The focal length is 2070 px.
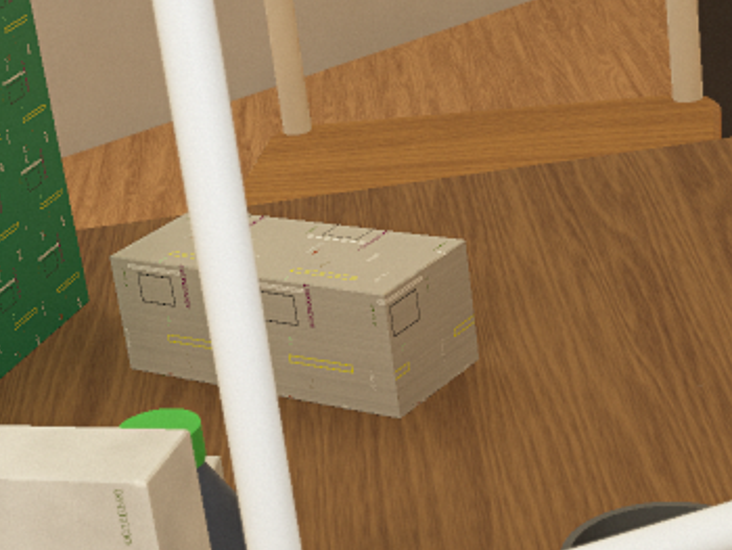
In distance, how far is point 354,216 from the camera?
1.28 meters

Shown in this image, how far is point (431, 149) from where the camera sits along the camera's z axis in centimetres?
196.0

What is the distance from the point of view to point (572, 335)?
3.528ft

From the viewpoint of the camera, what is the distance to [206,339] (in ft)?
3.50

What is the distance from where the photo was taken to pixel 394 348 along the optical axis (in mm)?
996

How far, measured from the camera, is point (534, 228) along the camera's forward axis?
1.22 m

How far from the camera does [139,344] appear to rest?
3.596 feet
